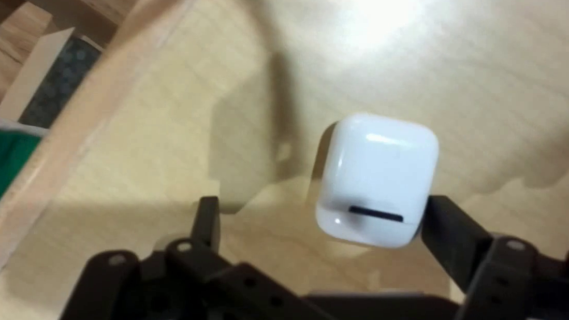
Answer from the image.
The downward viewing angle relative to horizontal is 85°.
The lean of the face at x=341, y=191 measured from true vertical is 79°.
